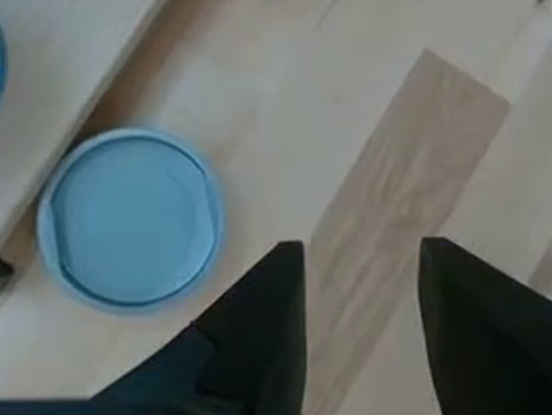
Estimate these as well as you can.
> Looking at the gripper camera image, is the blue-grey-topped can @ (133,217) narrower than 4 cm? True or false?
false
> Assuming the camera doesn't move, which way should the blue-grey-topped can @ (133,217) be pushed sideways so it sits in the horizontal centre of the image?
right
